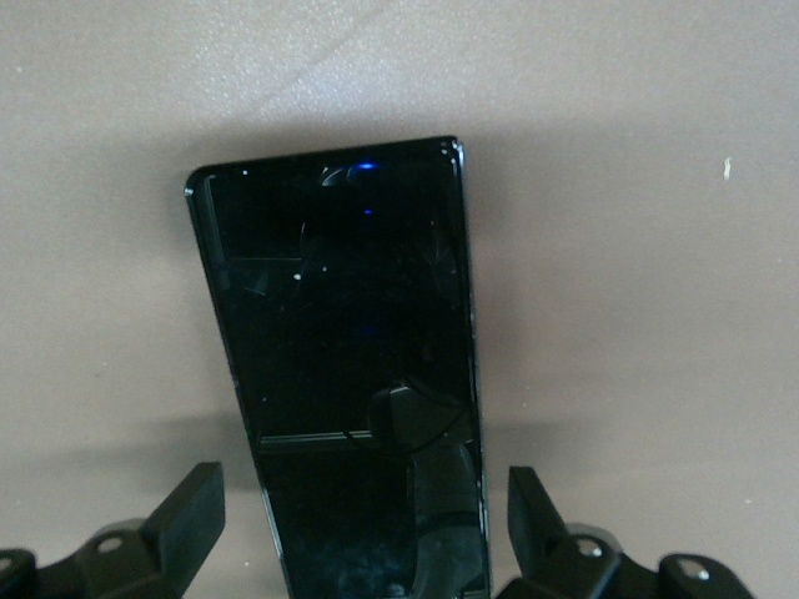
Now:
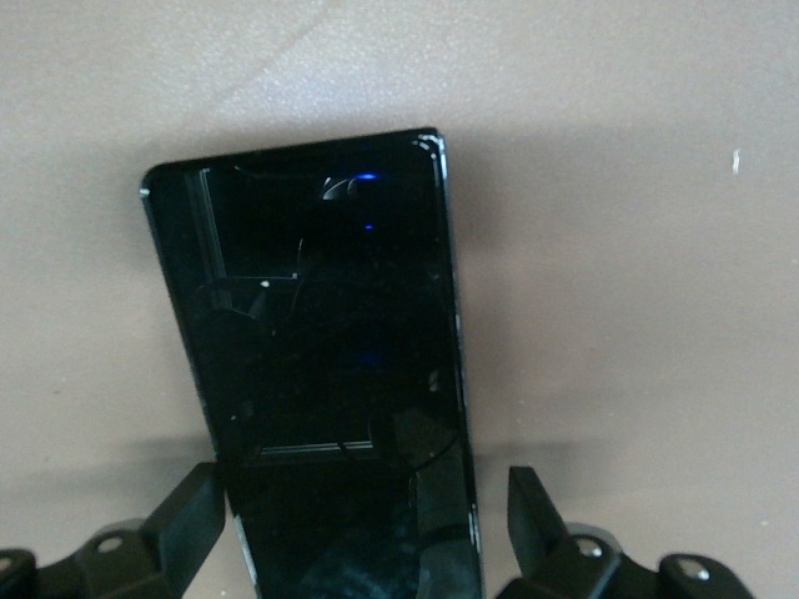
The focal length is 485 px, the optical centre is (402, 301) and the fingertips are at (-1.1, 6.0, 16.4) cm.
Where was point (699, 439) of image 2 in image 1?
[689, 423]
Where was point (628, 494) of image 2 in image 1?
[621, 473]
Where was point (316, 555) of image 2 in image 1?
[336, 528]
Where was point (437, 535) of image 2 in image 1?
[437, 522]
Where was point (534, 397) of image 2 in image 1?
[536, 380]
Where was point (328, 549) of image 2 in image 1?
[348, 523]
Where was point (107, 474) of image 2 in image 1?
[142, 452]
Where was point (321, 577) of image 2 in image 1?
[340, 548]
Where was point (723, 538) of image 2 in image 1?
[709, 515]
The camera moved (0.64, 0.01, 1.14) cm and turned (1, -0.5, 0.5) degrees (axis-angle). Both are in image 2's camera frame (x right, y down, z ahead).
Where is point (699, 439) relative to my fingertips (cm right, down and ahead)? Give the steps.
Match in image 1: (689, 423)
Lens distortion: small
Corrected for the turn = (689, 423) rotated by (-1, 0.5, -0.5) degrees = (697, 430)
Parallax in y = 430 - 439 = -9 px, too small to triangulate
Depth ≈ 15.2 cm
Right of the camera = (x - centre x) * depth / focal length = (699 - 402) * 15.2 / 485 = 9.3 cm
Down from the camera = (y - centre y) * depth / focal length = (439 - 301) * 15.2 / 485 = 4.3 cm
From the fingertips = (right, down, depth) - fingertips = (9.3, 4.3, 15.2) - (-1.1, 6.0, 16.4) = (10.4, -1.7, -1.2) cm
If I closed now, would that point be between the fingertips? no
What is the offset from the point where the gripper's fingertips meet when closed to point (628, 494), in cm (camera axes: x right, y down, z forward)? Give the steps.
Match in image 1: (621, 473)
Lens distortion: small
Corrected for the turn = (621, 473) rotated by (-1, 0.5, -0.5) degrees = (629, 481)
Parallax in y = 481 - 494 = -13 px
Pixels from centre = 481 - 301 = 180 px
Depth = (focal length * move down - pixels from centre * move ahead) / parallax = (485 * 0.01 - 180 * 1.14) / (-13) = (4.85 - 205.2) / (-13) = -200.35 / (-13) = 15.4 cm
Right of the camera = (x - centre x) * depth / focal length = (628 - 402) * 15.4 / 485 = 7.2 cm
Down from the camera = (y - centre y) * depth / focal length = (494 - 301) * 15.4 / 485 = 6.1 cm
From the fingertips = (right, down, depth) - fingertips = (7.2, 6.1, 15.4) - (-1.1, 6.0, 16.4) = (8.3, 0.1, -1.0) cm
If I closed now, would that point be between the fingertips? no
